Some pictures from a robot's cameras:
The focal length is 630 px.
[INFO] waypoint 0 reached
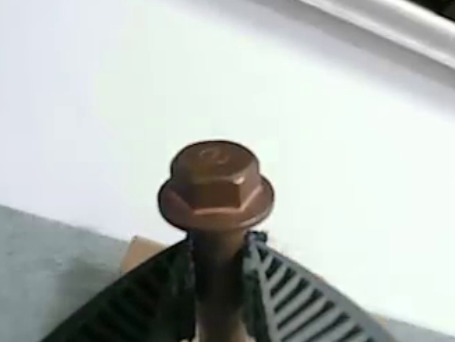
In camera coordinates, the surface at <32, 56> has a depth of 47.0 cm.
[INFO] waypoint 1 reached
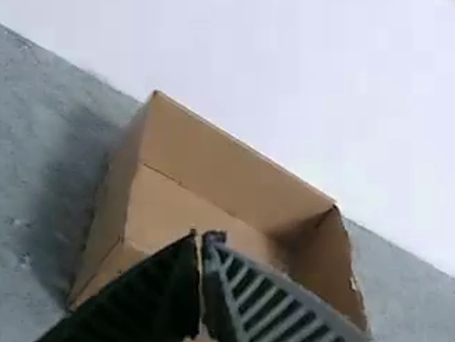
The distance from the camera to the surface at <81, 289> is 28.6 cm.
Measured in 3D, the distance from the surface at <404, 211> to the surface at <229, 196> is 20.4 cm.
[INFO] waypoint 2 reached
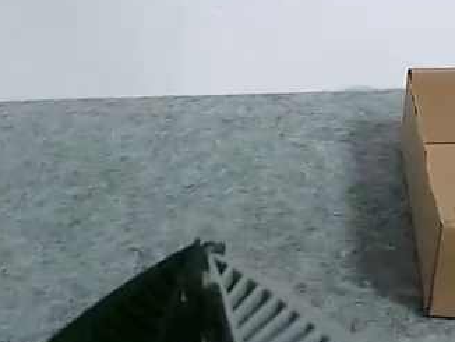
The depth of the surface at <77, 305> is 30.1 cm.
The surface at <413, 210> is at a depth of 32.5 cm.
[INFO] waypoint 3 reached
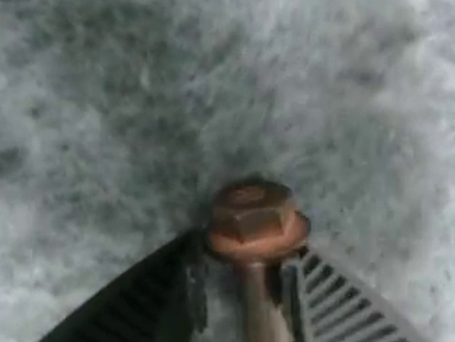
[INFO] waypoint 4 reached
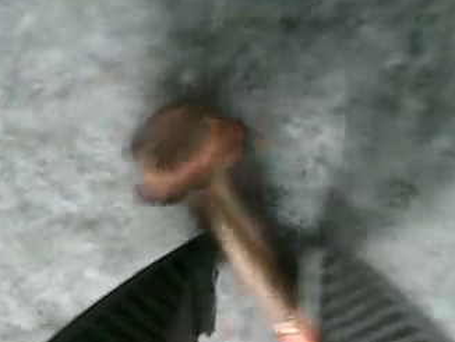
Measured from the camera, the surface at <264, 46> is 10.5 cm away.
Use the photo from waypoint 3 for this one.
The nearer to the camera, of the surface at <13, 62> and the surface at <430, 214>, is the surface at <13, 62>.
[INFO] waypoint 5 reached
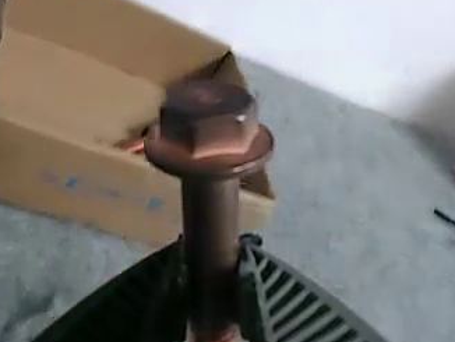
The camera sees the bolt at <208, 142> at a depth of 9.9 cm.
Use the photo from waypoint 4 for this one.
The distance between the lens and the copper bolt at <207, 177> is 11.1 cm.
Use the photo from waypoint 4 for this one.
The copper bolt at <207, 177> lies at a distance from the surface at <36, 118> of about 3.2 cm.
